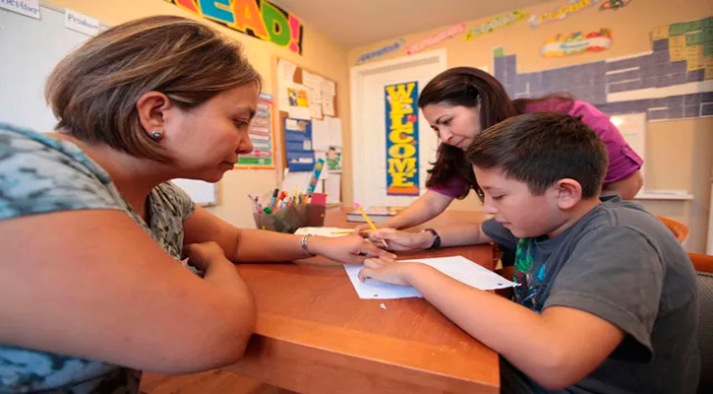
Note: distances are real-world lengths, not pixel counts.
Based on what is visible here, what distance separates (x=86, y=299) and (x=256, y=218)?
0.83m

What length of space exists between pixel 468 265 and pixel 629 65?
2191 millimetres

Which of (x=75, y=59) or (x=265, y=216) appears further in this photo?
(x=265, y=216)

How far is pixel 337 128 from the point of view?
114 inches

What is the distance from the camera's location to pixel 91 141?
1.68ft

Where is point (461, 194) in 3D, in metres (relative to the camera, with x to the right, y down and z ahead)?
(0.44, -0.01, 1.35)

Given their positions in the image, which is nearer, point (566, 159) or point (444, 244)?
point (566, 159)

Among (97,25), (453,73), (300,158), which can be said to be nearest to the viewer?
(453,73)

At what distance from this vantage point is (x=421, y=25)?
2568 mm

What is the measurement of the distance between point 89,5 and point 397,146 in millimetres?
2203

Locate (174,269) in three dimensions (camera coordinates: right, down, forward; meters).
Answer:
(-0.21, 0.08, 0.38)

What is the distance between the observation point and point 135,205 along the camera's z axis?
23.6 inches

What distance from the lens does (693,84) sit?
6.26 ft

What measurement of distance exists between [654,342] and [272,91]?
2.26 meters

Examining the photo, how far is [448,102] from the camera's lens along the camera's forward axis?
1100mm

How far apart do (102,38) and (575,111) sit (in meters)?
1.16

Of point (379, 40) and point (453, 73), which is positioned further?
point (379, 40)

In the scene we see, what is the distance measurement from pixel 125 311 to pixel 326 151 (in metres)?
2.52

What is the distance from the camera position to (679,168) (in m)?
1.99

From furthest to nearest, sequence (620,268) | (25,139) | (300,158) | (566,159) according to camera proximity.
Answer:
(300,158)
(566,159)
(620,268)
(25,139)

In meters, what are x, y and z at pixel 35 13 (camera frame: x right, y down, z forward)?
(-1.19, -0.68, 1.20)

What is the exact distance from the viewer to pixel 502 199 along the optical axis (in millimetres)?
679

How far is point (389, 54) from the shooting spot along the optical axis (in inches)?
112
